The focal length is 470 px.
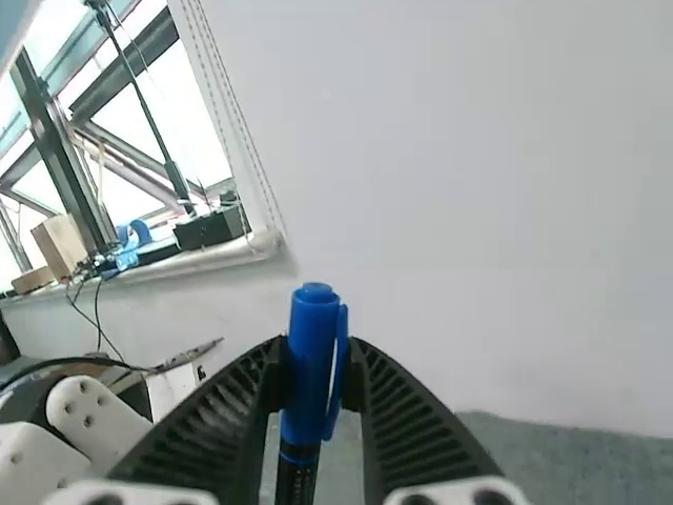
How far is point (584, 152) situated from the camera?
1.342 ft

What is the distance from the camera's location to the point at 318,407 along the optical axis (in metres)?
0.131

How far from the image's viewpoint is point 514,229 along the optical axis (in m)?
0.471

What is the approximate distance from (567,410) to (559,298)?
13.0 centimetres

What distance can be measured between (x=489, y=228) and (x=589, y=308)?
12.0cm

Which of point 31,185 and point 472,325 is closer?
point 472,325

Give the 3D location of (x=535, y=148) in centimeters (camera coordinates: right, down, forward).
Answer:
(17.2, -9.5, 43.4)

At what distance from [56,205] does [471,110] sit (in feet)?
5.318

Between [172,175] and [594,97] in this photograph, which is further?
[172,175]

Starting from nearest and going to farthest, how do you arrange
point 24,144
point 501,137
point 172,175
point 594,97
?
point 594,97
point 501,137
point 172,175
point 24,144

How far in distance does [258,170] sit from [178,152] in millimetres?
431

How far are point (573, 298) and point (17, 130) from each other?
1.781 meters

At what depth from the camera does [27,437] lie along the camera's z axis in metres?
0.183

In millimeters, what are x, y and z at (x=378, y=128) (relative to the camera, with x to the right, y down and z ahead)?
(35, -139, 530)

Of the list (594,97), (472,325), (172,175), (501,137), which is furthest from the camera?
(172,175)

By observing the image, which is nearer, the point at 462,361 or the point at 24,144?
the point at 462,361

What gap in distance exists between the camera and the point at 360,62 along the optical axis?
1.693 feet

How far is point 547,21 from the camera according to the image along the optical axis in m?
0.394

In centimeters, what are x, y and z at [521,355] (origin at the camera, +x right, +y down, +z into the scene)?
(18.9, 11.0, 51.5)

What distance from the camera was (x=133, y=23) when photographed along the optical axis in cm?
99.7

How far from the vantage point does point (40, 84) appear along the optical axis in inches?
52.01

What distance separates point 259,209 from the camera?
69.7cm

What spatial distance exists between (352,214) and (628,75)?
32.2 centimetres
